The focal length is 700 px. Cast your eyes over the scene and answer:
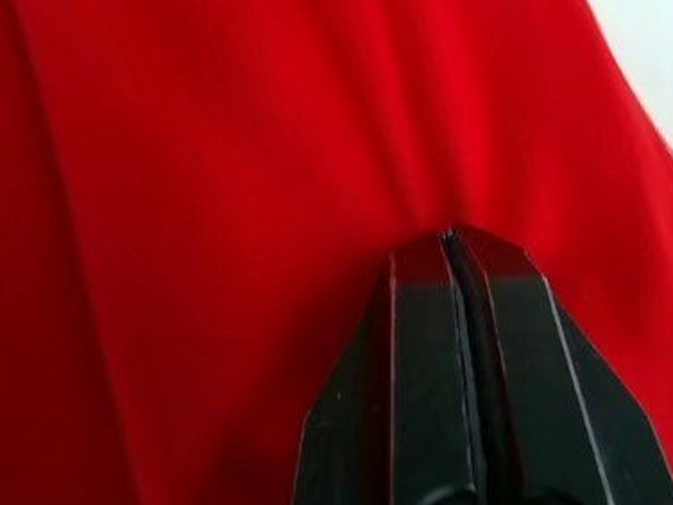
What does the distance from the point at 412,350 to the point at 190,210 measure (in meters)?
0.04

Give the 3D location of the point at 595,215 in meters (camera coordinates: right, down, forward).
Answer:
(0.037, -0.005, 0.097)

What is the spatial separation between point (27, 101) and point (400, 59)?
48mm

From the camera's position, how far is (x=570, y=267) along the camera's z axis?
96 millimetres

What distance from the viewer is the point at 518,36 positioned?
100 millimetres

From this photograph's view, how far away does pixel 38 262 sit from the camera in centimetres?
8.9

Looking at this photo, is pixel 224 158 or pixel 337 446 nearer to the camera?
pixel 337 446

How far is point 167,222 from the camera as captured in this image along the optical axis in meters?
0.09

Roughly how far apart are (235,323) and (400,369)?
1.12 inches

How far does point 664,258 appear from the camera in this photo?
0.313 feet

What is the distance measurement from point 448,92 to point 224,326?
0.141ft

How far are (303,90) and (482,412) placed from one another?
0.160 feet

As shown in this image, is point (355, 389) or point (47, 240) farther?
point (47, 240)

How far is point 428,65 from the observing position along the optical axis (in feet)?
0.31

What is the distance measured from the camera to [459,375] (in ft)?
0.21

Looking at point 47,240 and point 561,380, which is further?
point 47,240

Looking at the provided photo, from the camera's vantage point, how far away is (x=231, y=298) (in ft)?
0.29

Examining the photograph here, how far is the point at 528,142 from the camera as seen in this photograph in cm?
9.7

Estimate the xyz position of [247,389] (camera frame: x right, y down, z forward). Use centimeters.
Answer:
(-1.0, 1.6, 8.6)

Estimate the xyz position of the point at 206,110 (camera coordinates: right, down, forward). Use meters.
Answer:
(-0.017, -0.018, 0.091)

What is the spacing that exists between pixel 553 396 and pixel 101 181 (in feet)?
0.20
